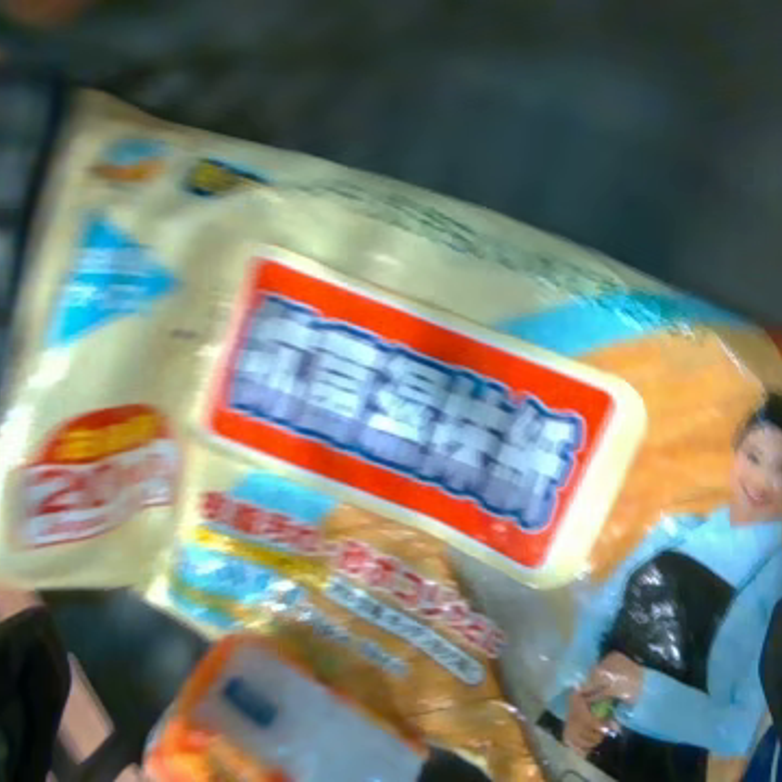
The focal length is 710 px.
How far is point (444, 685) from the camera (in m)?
0.152
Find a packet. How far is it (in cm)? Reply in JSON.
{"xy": [303, 329], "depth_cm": 15.5}
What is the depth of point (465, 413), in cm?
15.2
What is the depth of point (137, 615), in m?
0.202
